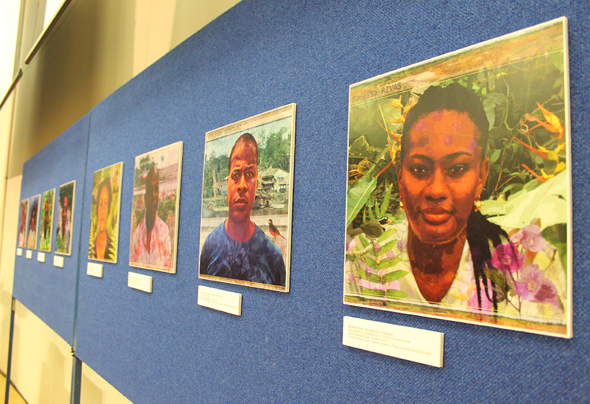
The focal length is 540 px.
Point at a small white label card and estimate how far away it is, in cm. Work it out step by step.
Position in the image: (394, 341)
Endpoints: (343, 329), (443, 351)
Span in pixels = √((443 - 343)² + (351 - 329)²) = 102 px
Actual span ≈ 16.0 cm
Distance = focal length · actual span / span in pixels = 540 · 16.0 / 102 = 84.7 cm
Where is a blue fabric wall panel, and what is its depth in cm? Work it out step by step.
Position in the image: (48, 276)
Endpoints: (48, 324), (71, 126)
Span in pixels = √((71 - 48)² + (324 - 126)²) = 199 px
Actual span ≈ 104.5 cm
Distance = focal length · actual span / span in pixels = 540 · 104.5 / 199 = 283.6 cm
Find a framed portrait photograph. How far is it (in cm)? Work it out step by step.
Position in the image: (466, 185)
Endpoints: (447, 317), (487, 41)
Span in pixels = √((487 - 447)² + (317 - 41)²) = 279 px
Actual span ≈ 40.0 cm
Distance = focal length · actual span / span in pixels = 540 · 40.0 / 279 = 77.4 cm
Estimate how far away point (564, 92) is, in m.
0.694
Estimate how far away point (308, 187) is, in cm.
103.1
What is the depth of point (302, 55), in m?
1.084
